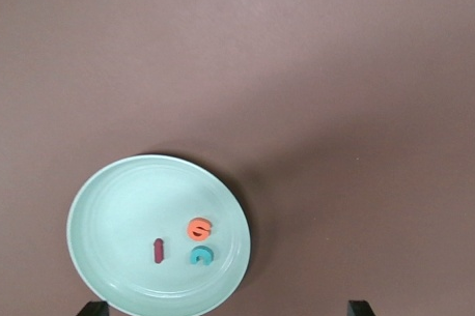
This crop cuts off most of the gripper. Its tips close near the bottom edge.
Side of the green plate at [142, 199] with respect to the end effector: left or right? left
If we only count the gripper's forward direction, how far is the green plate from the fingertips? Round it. roughly 27 centimeters
